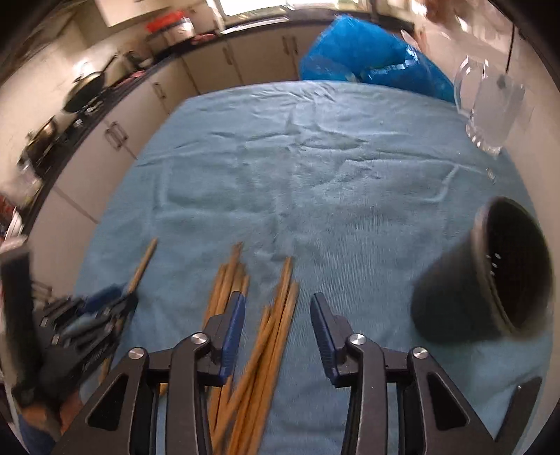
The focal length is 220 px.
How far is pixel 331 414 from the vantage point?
0.120m

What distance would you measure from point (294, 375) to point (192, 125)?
1.314ft

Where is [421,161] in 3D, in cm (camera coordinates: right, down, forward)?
(17.7, -9.9, 20.4)

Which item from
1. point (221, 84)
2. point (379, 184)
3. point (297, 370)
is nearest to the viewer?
point (297, 370)

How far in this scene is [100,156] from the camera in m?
0.669

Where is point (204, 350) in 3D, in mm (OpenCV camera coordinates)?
(-27, 41, 72)

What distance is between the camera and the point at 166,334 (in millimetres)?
171

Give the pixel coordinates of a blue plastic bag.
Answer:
(368,66)

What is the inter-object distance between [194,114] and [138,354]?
16.72 inches

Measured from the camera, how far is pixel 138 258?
21.6 centimetres

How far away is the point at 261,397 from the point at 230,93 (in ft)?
1.604

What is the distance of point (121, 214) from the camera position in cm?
25.9

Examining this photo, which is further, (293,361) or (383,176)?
(383,176)

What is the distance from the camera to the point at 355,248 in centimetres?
17.7

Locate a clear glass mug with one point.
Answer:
(490, 104)

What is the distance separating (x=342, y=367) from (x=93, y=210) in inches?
41.82

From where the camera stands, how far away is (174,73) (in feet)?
3.077

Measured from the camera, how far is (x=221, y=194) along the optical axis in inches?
9.15

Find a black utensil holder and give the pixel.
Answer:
[490, 280]

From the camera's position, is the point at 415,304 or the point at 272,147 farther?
the point at 272,147
